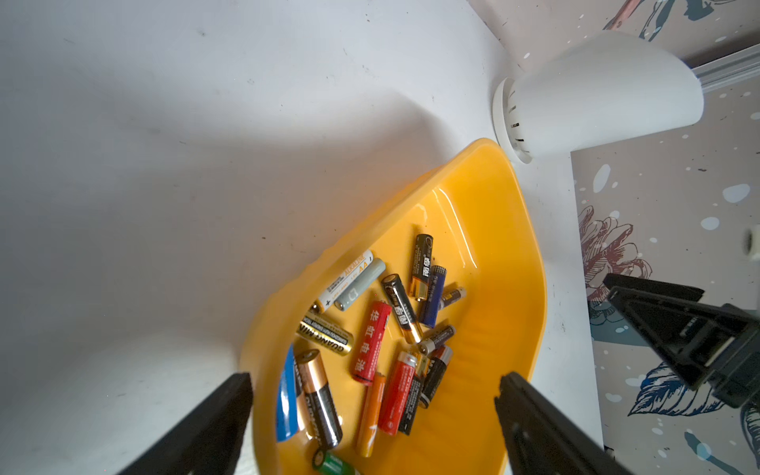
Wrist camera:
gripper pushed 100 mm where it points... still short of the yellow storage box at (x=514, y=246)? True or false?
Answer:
true
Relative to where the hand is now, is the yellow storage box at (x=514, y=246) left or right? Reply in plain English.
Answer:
From the hand's current position, the yellow storage box at (x=514, y=246) is to the right.
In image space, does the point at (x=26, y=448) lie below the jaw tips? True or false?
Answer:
True.
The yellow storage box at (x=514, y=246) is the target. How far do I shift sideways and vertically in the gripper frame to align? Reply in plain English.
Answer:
To line the gripper up with the yellow storage box at (x=514, y=246) in its own frame, it should move 128 mm to the right and 34 mm down.
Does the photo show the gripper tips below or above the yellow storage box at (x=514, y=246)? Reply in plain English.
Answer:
In the photo, the gripper tips are below the yellow storage box at (x=514, y=246).
